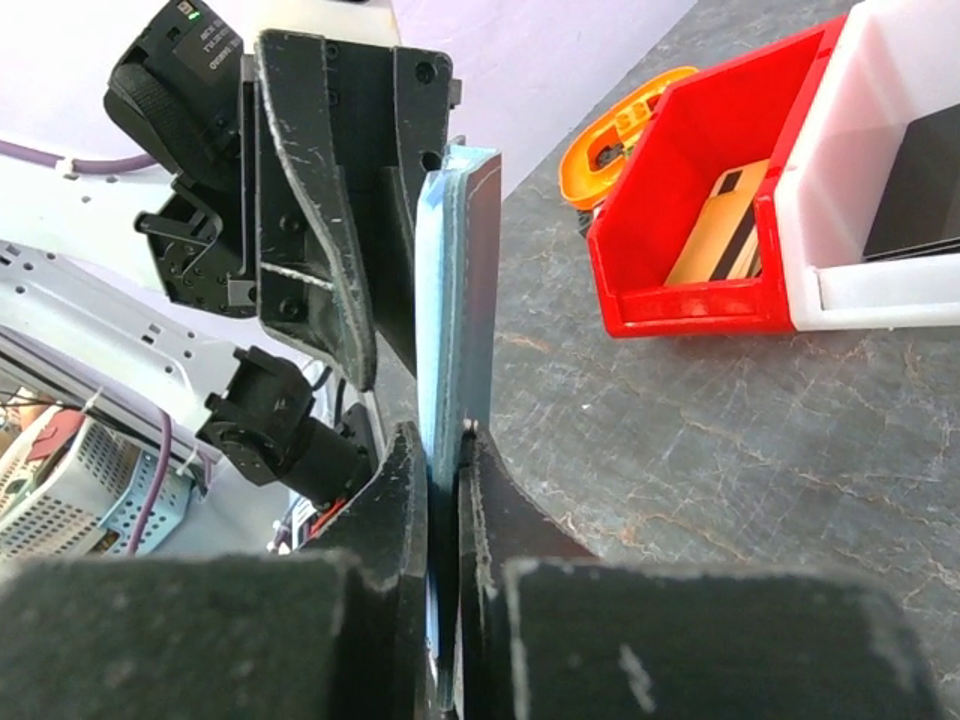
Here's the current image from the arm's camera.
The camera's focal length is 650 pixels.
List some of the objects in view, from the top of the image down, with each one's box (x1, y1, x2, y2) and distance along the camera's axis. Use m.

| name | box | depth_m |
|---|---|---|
| red plastic bin | [588, 15, 846, 338] | 0.418 |
| orange plastic tool | [560, 66, 698, 212] | 0.587 |
| gold card | [664, 160, 768, 285] | 0.413 |

